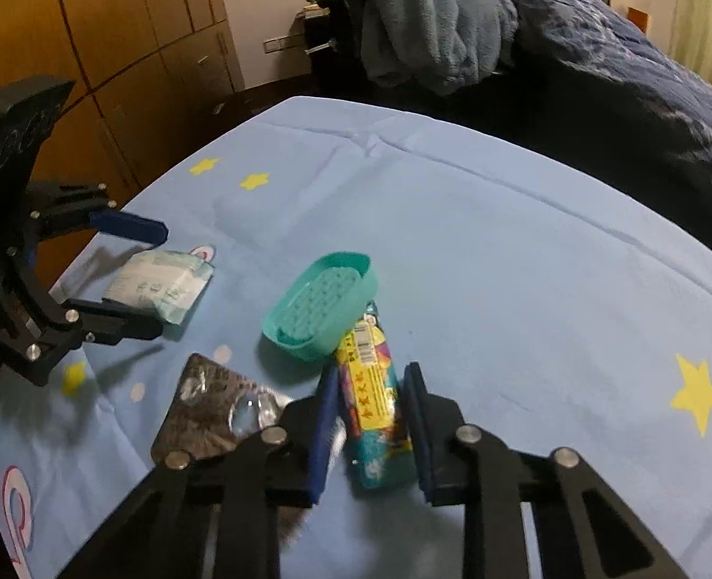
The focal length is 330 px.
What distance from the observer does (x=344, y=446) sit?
0.116m

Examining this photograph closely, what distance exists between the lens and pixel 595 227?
168 millimetres

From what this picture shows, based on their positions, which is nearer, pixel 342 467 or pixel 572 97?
pixel 342 467

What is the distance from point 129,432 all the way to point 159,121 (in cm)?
82.0

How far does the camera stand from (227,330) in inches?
6.08

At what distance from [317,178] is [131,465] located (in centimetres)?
21.4

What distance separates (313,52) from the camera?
1316 mm

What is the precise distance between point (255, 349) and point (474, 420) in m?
0.102

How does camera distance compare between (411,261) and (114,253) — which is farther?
(114,253)

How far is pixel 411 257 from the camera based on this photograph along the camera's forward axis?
0.169 meters

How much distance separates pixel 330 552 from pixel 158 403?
0.349 feet

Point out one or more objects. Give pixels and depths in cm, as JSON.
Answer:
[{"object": "teal soap dish", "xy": [319, 303], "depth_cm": 13.9}, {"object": "colourful candy wrapper", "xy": [373, 404], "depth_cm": 11.2}]

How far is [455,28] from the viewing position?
1.411ft

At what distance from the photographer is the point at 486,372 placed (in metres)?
0.127

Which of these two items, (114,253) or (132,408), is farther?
(114,253)

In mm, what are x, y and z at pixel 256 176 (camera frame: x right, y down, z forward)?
(-78, -88, 236)

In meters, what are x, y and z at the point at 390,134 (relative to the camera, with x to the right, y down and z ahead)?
(0.028, -0.130, 0.250)

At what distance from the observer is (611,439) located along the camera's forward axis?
9.7cm
